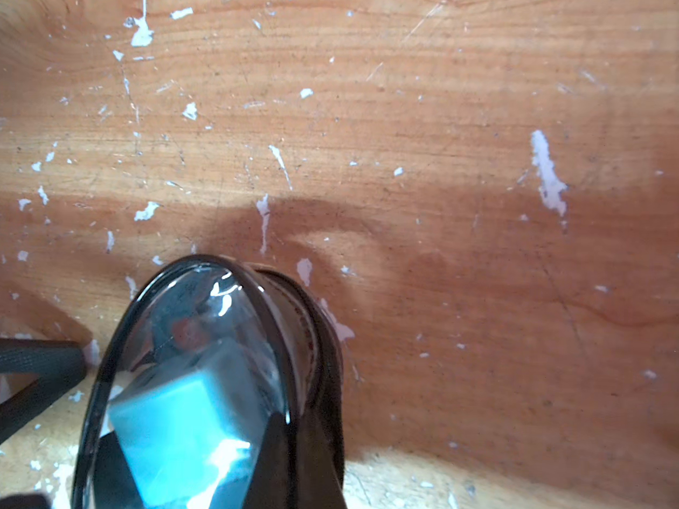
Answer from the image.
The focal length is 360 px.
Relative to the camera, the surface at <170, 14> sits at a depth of 15 cm.
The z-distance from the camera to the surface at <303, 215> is 14 cm.
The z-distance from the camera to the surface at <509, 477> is 13 cm.
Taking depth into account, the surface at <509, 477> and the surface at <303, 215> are 11 cm apart.
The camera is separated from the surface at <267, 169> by 14 cm.
